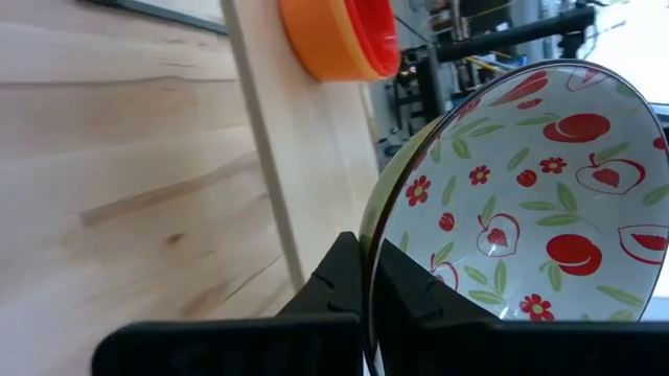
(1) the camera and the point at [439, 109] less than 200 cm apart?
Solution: Yes.
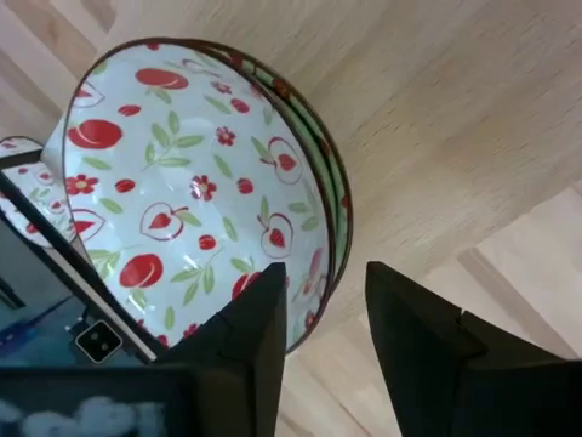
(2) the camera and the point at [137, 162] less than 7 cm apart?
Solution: No.
